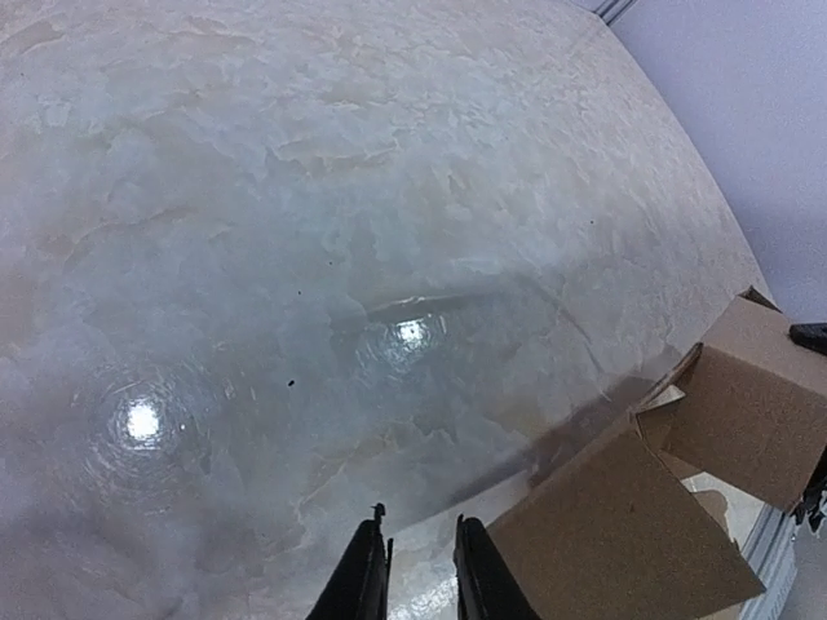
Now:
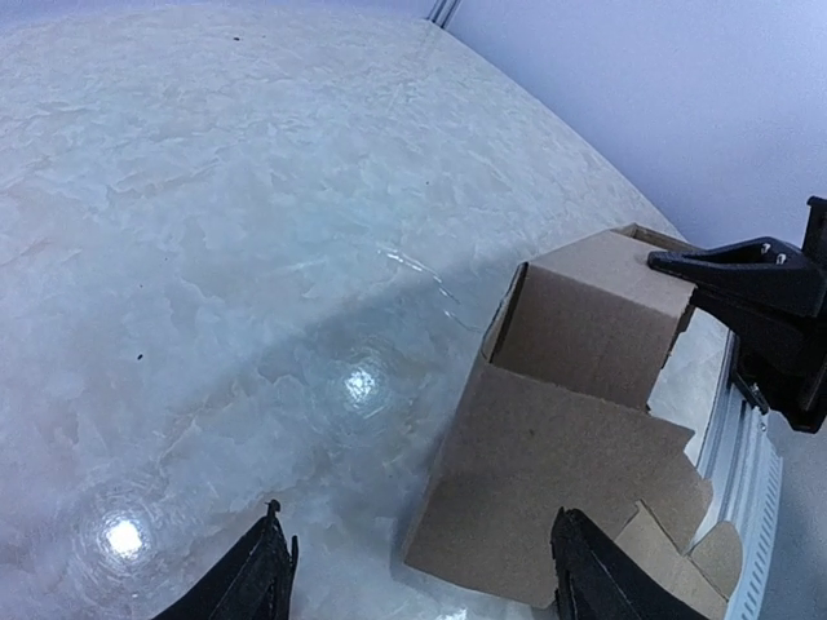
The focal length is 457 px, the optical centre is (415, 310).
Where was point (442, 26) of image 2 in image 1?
[608, 24]
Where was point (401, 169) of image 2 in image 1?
[570, 200]
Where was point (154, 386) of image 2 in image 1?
[303, 421]
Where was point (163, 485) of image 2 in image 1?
[299, 531]
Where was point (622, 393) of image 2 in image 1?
moved
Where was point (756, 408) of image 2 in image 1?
[793, 518]
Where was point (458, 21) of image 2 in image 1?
[624, 23]
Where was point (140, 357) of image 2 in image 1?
[291, 383]
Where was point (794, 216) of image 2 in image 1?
out of view
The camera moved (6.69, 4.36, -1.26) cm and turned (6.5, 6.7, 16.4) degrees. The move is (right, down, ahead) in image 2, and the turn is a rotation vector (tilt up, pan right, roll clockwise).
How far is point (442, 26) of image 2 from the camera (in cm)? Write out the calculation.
Match in image 1: (608, 24)
Lens distortion: too large to triangulate
Estimated depth ≈ 78.7 cm
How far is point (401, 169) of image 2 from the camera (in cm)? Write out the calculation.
Match in image 1: (570, 200)
Lens distortion: too large to triangulate
Estimated depth ≈ 35.5 cm
